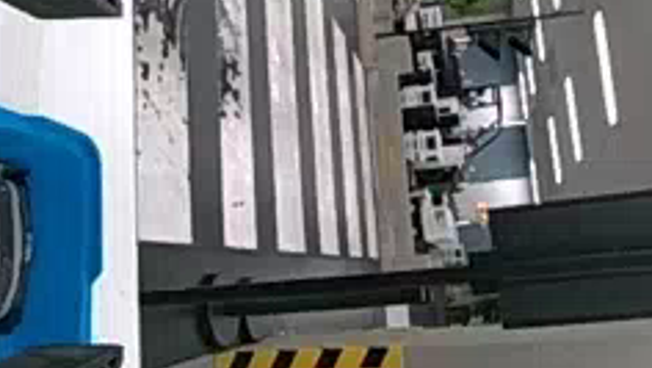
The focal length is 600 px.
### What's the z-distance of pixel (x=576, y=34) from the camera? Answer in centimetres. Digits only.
742.1

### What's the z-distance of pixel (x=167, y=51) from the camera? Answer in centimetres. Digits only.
241.4

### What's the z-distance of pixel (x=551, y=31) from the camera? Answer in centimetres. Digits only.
756.9

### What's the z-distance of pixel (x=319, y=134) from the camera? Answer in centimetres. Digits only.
470.6

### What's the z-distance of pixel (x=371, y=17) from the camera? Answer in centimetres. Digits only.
718.7

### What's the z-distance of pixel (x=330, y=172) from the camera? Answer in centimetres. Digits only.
492.8

